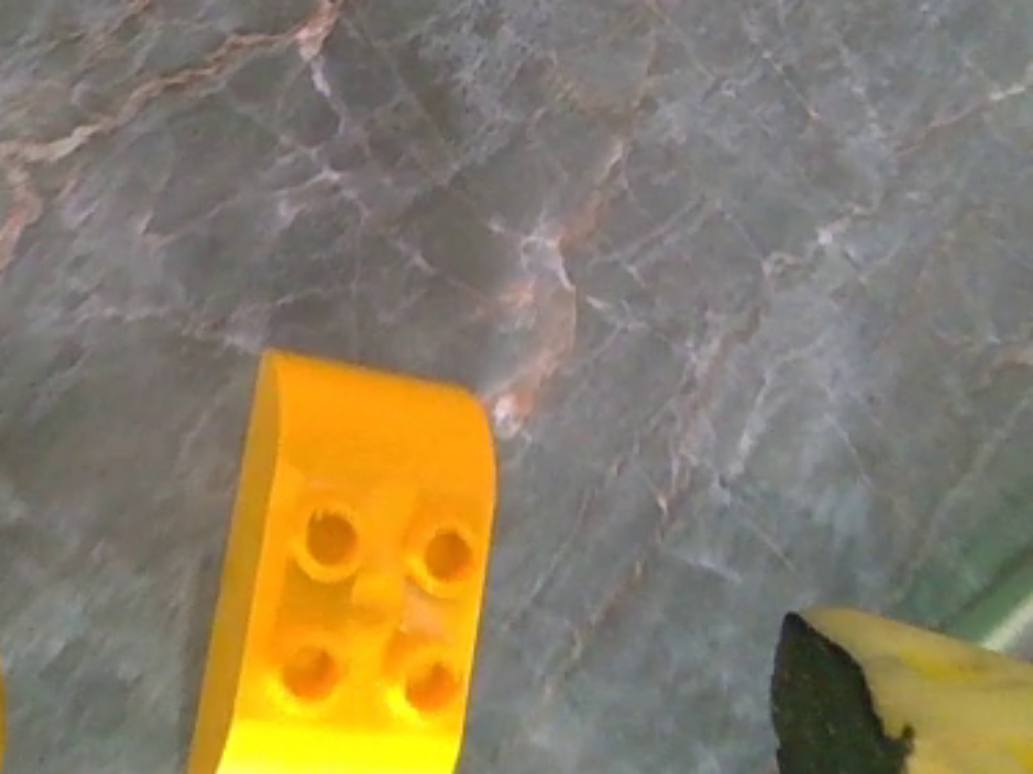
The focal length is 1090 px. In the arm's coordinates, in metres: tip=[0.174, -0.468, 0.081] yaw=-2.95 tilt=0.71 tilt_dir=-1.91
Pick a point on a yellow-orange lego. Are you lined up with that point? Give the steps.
Yellow-orange lego: at (345, 601)
Where the gripper would land if lowered straight down: (238, 597)
Gap right in the image ≈ 0.013 m
Gap up in the image ≈ -0.001 m
Image right, in the arm's axes = (cos(yaw), sin(yaw)) = (cos(-2.95), sin(-2.95)) = (-0.982, -0.190)
Image up, in the arm's axes = (-sin(yaw), cos(yaw)) = (0.190, -0.982)
Move = gap right * image right + gap up * image up = 0.013 * (-0.982, -0.190) + (-0.001) * (0.190, -0.982) = (-0.013, -0.001) m
New position = tip + move = (0.174, -0.468) + (-0.013, -0.001) = (0.161, -0.469) m
Length of the move = sqrt((-0.013)^2 + (-0.001)^2) = 0.013 m
Lined up (within 0.02 m)? 0.013 < 0.02, so yes
